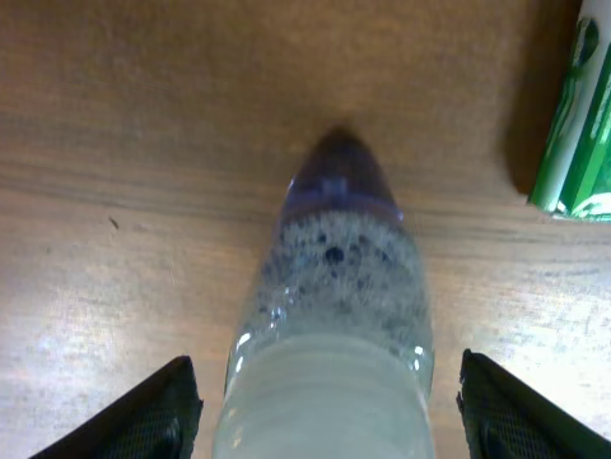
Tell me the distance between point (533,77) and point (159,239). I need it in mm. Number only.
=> 178
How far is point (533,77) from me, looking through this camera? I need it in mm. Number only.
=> 160
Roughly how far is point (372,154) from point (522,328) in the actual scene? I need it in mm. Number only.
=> 118
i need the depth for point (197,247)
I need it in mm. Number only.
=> 199
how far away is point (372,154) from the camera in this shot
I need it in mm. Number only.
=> 177
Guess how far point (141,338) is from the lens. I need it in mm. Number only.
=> 221
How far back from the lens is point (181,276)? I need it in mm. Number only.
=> 206
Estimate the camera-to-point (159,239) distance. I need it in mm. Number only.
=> 199
